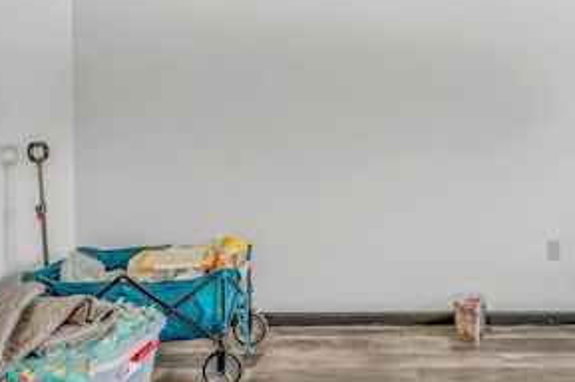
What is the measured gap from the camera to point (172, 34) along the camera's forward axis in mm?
3275

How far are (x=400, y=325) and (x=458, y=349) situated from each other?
17.0 inches

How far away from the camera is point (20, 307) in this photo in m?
2.29

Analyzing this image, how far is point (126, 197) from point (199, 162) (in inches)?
19.3

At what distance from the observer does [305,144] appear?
10.5 feet

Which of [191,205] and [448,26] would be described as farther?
[191,205]

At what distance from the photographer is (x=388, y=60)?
9.76 ft

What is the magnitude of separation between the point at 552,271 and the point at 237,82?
2191 millimetres

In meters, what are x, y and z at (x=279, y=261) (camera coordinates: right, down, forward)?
(-0.01, 0.41, 3.30)

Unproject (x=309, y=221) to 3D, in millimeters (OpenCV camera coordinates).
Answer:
(164, 173, 3241)

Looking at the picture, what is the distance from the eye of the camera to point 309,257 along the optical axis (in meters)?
3.26

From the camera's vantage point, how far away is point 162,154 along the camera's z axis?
11.2 feet

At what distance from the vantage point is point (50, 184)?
11.2 feet

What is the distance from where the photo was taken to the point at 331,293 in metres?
3.25

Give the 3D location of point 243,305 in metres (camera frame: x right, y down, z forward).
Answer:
(-0.18, 0.57, 2.92)

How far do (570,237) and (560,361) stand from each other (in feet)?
2.37

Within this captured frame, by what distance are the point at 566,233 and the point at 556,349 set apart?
25.8 inches

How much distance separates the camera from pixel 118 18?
3337mm

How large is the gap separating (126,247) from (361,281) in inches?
55.7

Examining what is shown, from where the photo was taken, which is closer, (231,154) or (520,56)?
(520,56)
